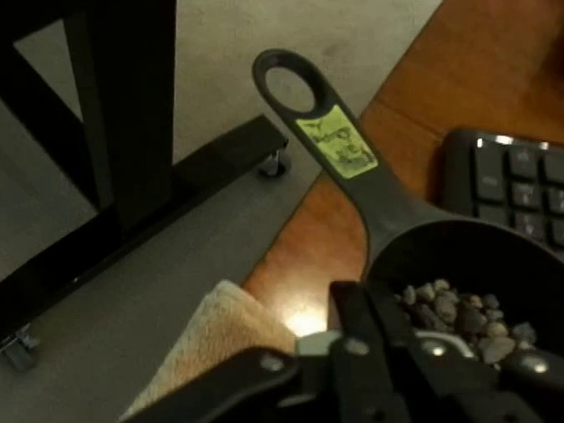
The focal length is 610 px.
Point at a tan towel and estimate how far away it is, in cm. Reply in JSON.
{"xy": [231, 326], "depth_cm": 27.7}
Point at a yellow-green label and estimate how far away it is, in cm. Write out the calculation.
Position in the image: (331, 131)
Edges: (320, 117), (364, 171)
Apparent size = √((364 - 320)² + (171 - 117)²) = 70 px
Real size ≈ 2.1 cm
Distance = focal length · real size / apparent size = 610 · 2.1 / 70 = 18.3 cm
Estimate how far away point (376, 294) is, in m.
0.16
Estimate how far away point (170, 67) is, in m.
0.67
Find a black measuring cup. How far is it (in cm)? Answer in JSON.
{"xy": [431, 244], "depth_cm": 18.4}
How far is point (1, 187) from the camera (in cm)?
109.6
